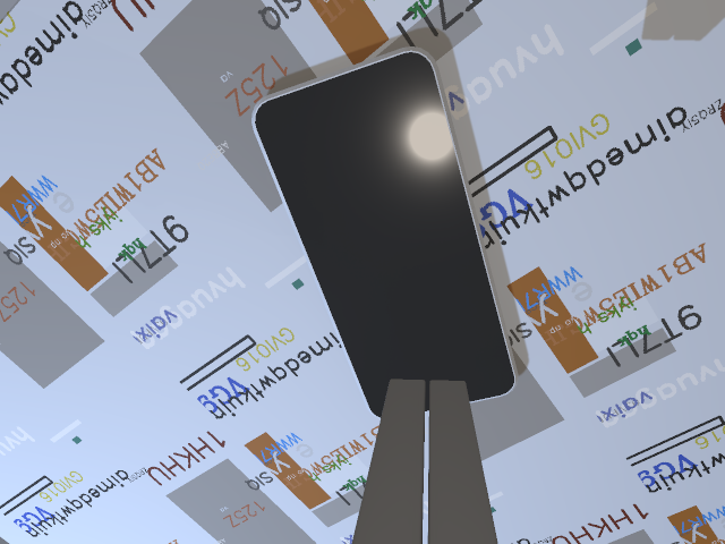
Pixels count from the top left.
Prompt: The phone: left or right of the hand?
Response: Left

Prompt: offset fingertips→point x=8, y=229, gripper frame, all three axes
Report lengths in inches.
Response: 7.3 inches left; 0.6 inches up; 3.7 inches forward

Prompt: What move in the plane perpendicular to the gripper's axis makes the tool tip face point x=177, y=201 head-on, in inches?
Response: 4.2 inches left; 1.2 inches up

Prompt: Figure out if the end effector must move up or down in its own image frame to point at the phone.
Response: Up

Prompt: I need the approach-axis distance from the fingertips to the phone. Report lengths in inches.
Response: About 3.2 inches

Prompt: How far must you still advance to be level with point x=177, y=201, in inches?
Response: About 3.6 inches

